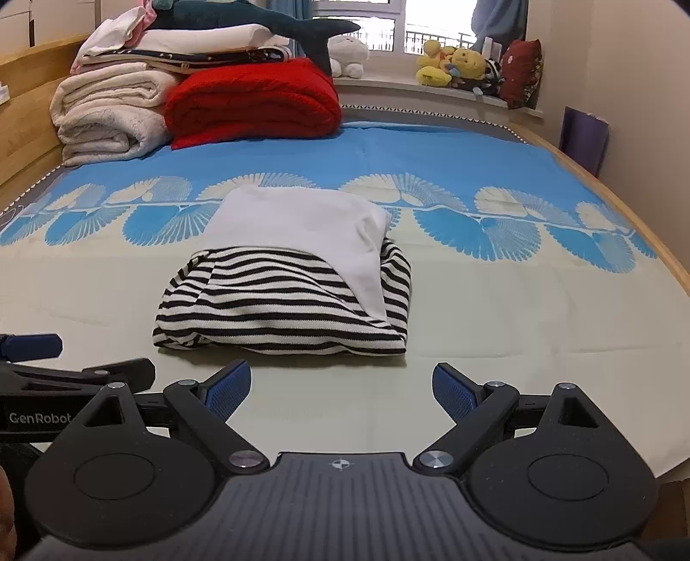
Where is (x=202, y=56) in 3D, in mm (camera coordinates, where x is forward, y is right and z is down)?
(799, -474, -792)

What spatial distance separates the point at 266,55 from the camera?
833mm

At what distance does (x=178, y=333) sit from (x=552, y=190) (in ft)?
3.031

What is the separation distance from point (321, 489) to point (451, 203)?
2.140 feet

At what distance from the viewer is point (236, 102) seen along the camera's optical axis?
829 mm

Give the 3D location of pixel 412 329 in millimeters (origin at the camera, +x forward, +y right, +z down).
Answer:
(371, 81, 44)

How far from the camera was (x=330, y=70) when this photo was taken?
96.6cm

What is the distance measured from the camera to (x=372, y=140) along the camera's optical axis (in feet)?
3.059

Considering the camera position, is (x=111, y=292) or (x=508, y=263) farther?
(x=508, y=263)

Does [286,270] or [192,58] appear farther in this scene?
[192,58]

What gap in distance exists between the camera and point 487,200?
0.650m

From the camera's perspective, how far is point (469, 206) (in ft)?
2.031

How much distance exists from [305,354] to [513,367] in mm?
237

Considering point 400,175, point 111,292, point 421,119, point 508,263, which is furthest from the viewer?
point 421,119

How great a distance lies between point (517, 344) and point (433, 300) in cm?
12.4

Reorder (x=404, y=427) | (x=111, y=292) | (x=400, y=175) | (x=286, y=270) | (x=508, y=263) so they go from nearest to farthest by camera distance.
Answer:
(x=404, y=427) → (x=286, y=270) → (x=111, y=292) → (x=508, y=263) → (x=400, y=175)

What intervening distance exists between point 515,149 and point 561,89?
0.615 m

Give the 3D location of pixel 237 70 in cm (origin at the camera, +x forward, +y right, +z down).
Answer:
(80.0, -33.1, -68.8)

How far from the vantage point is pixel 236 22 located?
803 millimetres

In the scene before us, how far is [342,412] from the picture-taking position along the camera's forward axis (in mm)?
292

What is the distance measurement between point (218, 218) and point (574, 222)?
0.745 meters

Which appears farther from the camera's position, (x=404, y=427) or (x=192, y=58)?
(x=192, y=58)

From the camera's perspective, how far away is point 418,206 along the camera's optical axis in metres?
0.609
